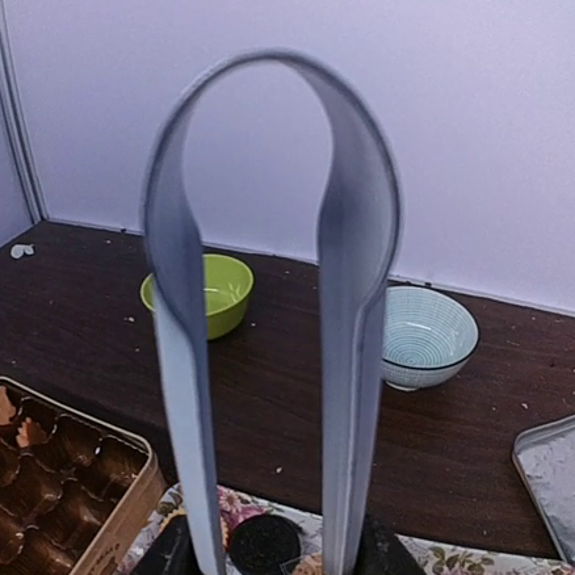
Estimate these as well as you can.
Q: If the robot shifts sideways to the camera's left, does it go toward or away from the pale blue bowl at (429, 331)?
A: away from
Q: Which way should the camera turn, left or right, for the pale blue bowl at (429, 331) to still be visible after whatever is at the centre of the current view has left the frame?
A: right
